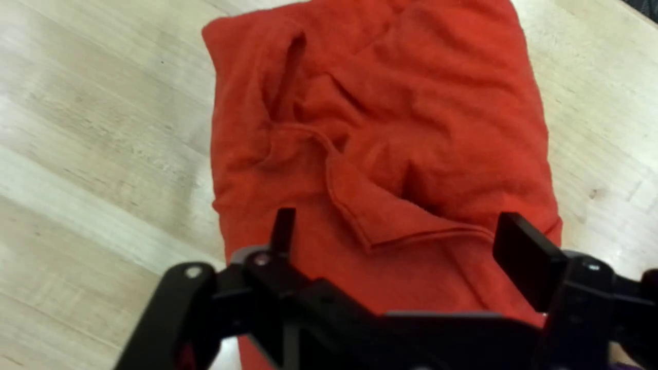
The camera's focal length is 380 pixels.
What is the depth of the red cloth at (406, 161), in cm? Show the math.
Real size ≈ 16.8 cm
Endpoints: (212, 161), (547, 161)
Size in pixels = 547 - 212 = 335 px
Distance from the camera = focal length × real size / size in pixels = 380 × 16.8 / 335 = 19.1 cm
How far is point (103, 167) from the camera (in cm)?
22.9
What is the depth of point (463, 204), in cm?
18.6
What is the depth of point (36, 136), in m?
0.226
